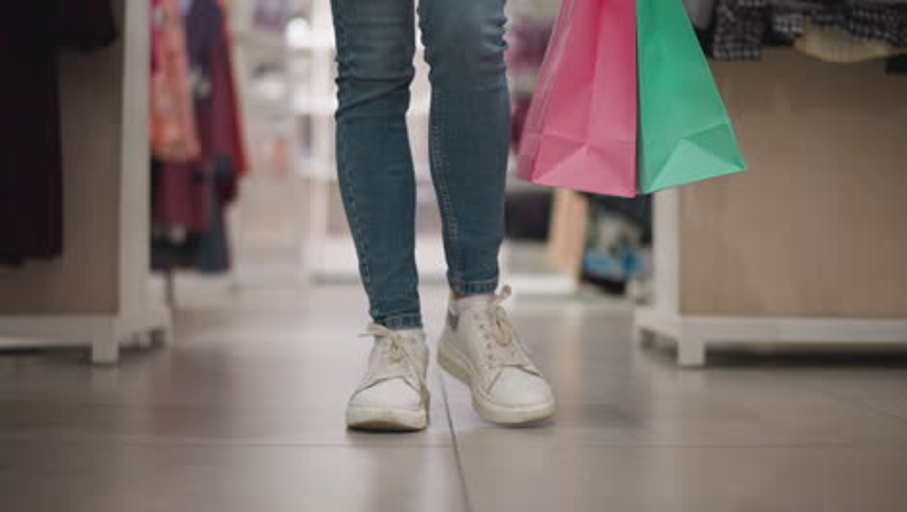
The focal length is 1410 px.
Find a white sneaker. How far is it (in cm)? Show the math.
Pixel: (495, 363)
Edges: (460, 311), (530, 421)
Apparent span = √((530 − 460)² + (421 − 311)²) = 130 px
Real span ≈ 16.5 cm
Depth = focal length × real span ÷ apparent span = 1410 × 16.5 ÷ 130 = 179.0 cm
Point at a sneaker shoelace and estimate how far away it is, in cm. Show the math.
Pixel: (500, 336)
Edges: (495, 295), (508, 365)
Apparent span = √((508 − 495)² + (365 − 295)²) = 71 px
Real span ≈ 9.0 cm
Depth = focal length × real span ÷ apparent span = 1410 × 9.0 ÷ 71 = 178.7 cm
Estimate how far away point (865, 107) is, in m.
2.366
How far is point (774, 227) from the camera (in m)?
2.383
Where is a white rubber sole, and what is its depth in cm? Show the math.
Pixel: (481, 398)
Edges: (438, 353), (533, 421)
Apparent span = √((533 − 438)² + (421 − 353)²) = 117 px
Real span ≈ 14.9 cm
Depth = focal length × real span ÷ apparent span = 1410 × 14.9 ÷ 117 = 179.6 cm
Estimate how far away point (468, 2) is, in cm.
169.8
